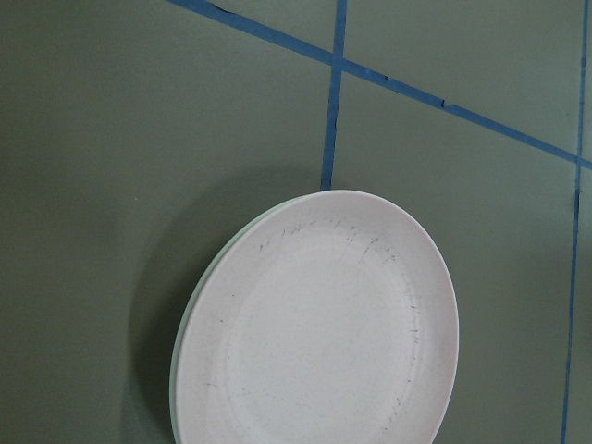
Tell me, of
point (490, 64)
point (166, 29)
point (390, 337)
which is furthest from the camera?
point (490, 64)

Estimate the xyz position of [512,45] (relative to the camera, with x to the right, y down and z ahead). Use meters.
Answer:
(0.231, -0.191, 0.459)

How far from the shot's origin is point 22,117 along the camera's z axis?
221 millimetres

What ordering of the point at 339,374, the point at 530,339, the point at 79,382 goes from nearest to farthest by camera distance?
the point at 79,382, the point at 339,374, the point at 530,339

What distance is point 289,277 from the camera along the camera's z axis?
291 mm

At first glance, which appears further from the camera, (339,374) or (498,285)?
(498,285)

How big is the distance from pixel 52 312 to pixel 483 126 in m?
0.402

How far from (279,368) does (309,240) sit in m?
0.088

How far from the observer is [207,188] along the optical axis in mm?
274

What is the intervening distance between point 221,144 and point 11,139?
11.5cm

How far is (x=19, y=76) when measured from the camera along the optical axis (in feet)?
0.723

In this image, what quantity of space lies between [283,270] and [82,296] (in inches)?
4.75

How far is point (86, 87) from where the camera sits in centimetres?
23.7

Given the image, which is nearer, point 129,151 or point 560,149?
point 129,151

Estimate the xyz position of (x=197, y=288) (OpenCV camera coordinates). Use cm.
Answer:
(-5.6, 3.6, 24.4)

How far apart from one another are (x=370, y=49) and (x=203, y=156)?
0.172 meters

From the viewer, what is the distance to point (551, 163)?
1.647 ft

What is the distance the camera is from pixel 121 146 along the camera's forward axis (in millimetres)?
247

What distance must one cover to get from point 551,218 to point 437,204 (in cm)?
20.2

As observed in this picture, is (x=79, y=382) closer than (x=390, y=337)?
Yes

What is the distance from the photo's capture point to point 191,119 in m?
0.269

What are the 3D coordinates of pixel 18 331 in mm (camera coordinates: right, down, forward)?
(-142, 55, 220)

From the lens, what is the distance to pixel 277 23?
0.303 m
